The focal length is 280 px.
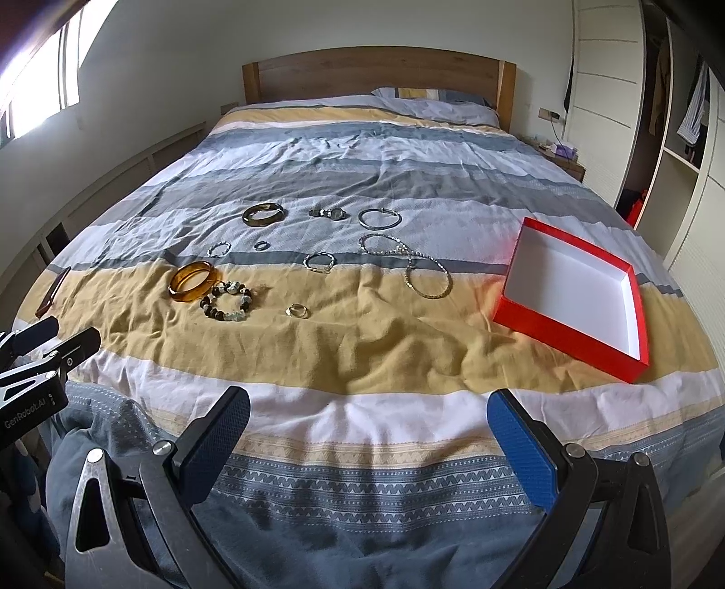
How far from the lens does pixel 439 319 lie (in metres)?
0.283

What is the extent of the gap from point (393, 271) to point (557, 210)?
0.433m

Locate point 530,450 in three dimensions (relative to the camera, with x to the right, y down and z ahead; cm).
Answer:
(5.1, 4.5, 6.9)

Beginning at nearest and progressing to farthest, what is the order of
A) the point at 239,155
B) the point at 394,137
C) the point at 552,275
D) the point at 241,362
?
the point at 241,362
the point at 552,275
the point at 239,155
the point at 394,137

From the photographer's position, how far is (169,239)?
0.403 metres

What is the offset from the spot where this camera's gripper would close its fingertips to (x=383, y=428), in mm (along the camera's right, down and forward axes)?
(10, 56, 73)

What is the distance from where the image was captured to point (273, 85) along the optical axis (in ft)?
4.555

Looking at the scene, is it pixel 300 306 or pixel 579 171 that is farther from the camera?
pixel 579 171

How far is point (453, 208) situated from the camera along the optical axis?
17.75 inches

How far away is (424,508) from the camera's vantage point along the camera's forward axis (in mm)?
160

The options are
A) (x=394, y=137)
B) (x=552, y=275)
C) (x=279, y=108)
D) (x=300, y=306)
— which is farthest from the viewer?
(x=279, y=108)

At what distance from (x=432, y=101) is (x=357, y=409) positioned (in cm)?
165.8

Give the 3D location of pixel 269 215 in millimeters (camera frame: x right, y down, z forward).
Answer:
(-173, -161, 446)

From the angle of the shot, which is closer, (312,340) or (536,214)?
(312,340)

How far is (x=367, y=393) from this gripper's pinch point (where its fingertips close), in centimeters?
11.0

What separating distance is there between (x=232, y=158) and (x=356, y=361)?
2.947 ft

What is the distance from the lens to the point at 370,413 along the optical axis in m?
0.216

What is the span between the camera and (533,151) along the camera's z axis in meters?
0.919

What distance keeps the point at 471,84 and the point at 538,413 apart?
1.966m

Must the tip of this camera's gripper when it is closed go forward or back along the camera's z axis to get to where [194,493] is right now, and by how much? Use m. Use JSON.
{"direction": "back", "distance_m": 0.073}

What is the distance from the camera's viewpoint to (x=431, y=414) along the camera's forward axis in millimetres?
210

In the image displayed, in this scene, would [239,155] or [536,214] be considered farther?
[239,155]

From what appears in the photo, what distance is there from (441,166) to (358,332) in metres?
0.563

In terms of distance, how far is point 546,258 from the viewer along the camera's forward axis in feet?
1.177

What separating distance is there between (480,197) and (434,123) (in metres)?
1.028

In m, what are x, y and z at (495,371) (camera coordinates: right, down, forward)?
(0.118, 0.059, 0.237)

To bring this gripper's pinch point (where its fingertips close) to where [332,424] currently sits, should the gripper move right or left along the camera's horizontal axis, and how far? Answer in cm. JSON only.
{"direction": "left", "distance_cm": 3.1}
